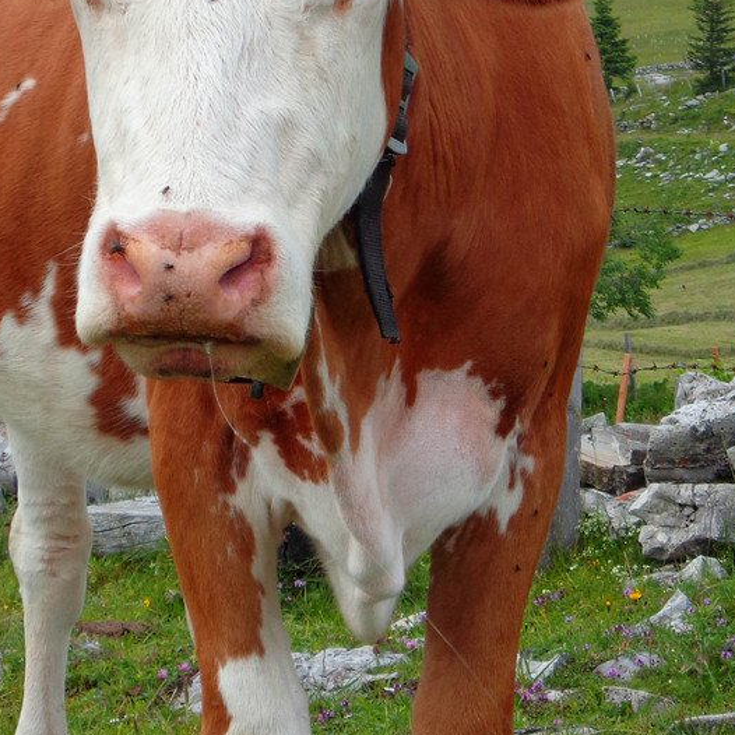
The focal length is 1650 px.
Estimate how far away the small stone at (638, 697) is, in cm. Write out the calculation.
Opposite edges: (603, 689), (671, 706)
Real size ≈ 27.3 cm
Apparent size = √((671 - 603)² + (706 - 689)²) = 70 px
Depth = focal length × real size / apparent size = 1650 × 27.3 / 70 = 643.5 cm
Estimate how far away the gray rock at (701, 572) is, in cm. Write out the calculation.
Opposite edges: (677, 581), (724, 568)
Real size ≈ 24.9 cm
Apparent size = √((724 - 677)² + (581 - 568)²) = 49 px
Depth = focal length × real size / apparent size = 1650 × 24.9 / 49 = 838.5 cm
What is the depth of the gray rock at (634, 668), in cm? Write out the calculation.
Opposite edges: (601, 678), (657, 654)
Real size ≈ 25.5 cm
Apparent size = √((657 - 601)² + (678 - 654)²) = 61 px
Depth = focal length × real size / apparent size = 1650 × 25.5 / 61 = 689.8 cm
